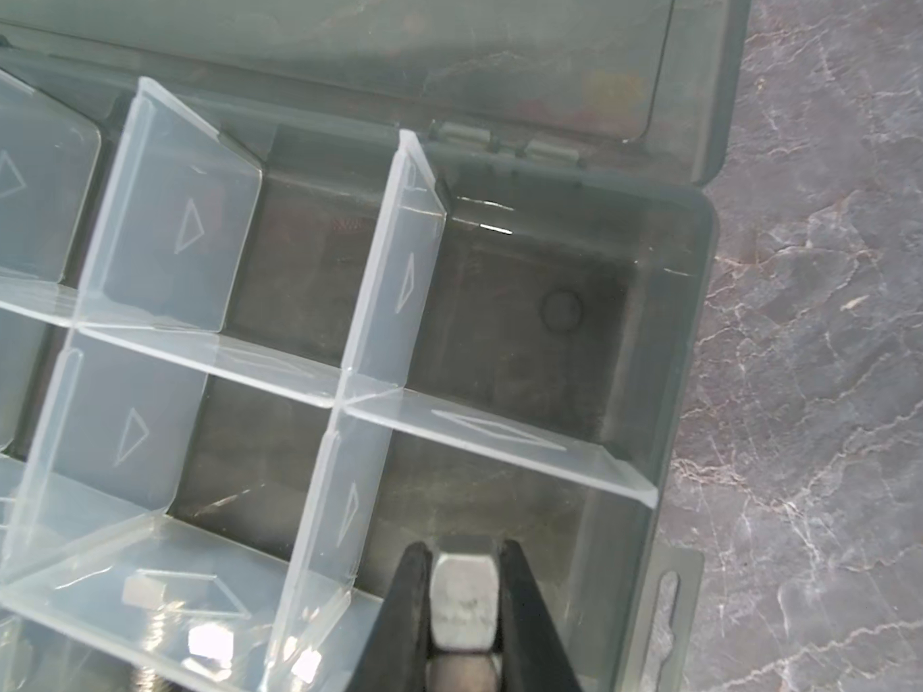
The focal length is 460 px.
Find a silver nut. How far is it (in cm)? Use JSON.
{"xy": [479, 595], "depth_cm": 7.5}
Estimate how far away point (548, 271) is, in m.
0.16
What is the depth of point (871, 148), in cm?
14.9
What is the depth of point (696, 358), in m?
0.15
